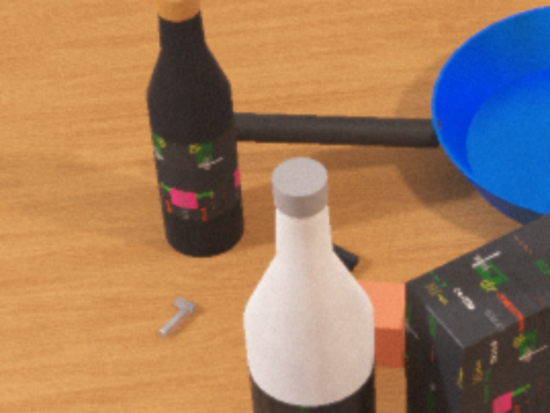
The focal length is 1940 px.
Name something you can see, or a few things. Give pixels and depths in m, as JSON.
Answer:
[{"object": "bottle", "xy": [193, 129], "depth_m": 1.342}]

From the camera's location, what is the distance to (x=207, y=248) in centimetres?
142.6

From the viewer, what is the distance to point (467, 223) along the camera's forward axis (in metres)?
1.443

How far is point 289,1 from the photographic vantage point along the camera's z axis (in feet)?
5.371

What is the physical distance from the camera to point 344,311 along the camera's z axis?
1108 mm

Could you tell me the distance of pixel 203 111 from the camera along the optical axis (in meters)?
1.335
